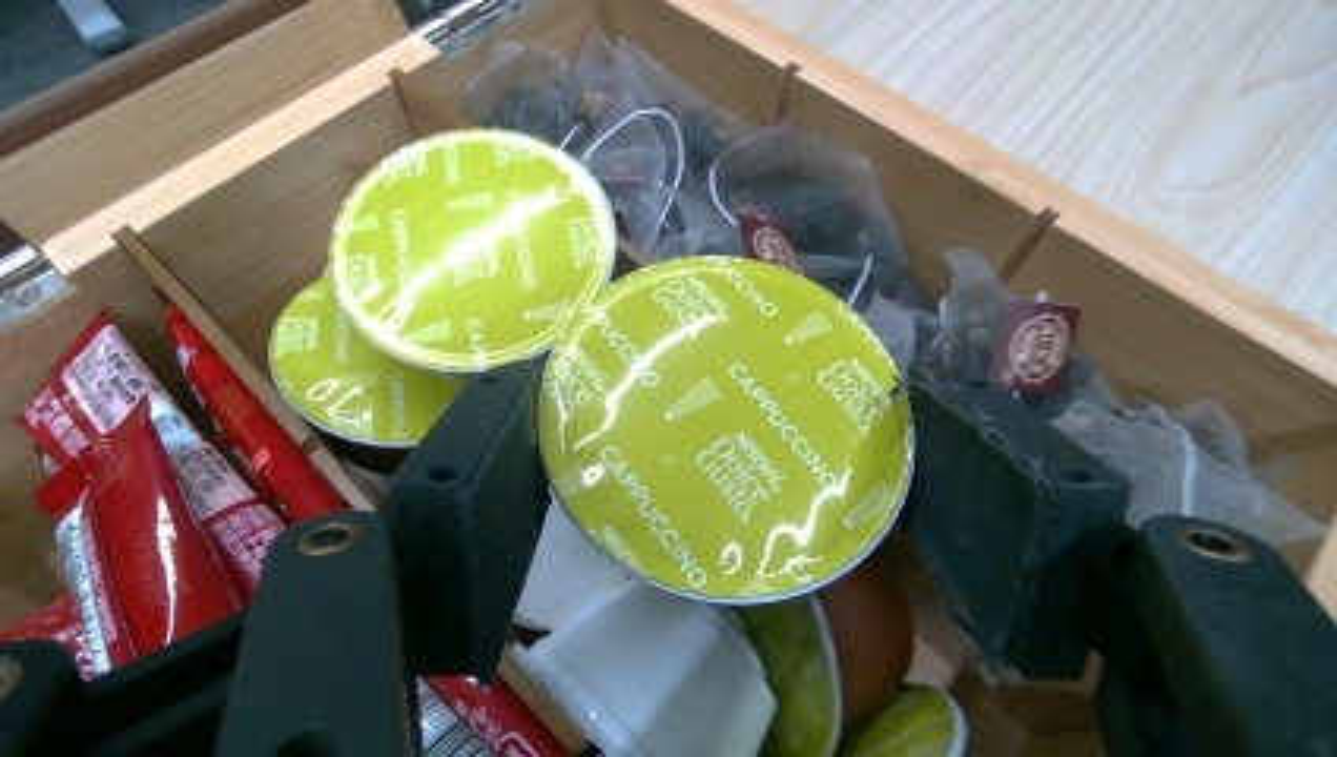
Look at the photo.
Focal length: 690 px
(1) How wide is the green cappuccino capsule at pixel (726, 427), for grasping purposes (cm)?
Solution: Maybe 4.7 centimeters.
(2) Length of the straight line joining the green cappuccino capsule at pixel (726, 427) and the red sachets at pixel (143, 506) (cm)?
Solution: approx 9.4 centimeters
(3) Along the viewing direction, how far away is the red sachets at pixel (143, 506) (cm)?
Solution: Estimated at 10.7 centimeters.
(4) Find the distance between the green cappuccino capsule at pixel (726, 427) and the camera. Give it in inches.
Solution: The green cappuccino capsule at pixel (726, 427) sits about 3.4 inches away.
